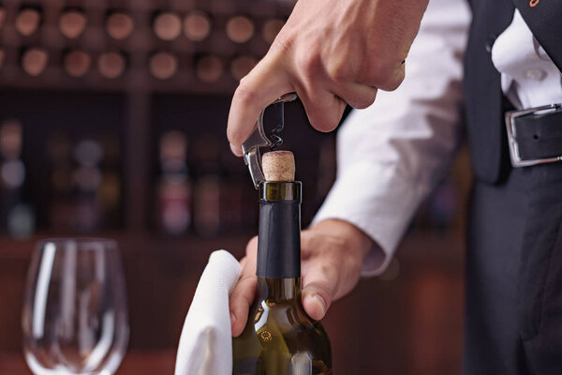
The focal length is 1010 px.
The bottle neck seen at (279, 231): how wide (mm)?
about 28 mm
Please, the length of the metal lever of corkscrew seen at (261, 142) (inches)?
about 3 in
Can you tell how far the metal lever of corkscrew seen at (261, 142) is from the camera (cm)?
about 71 cm
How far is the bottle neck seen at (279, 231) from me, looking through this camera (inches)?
about 27 in
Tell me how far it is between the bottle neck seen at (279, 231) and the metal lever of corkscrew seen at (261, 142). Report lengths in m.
about 0.07 m
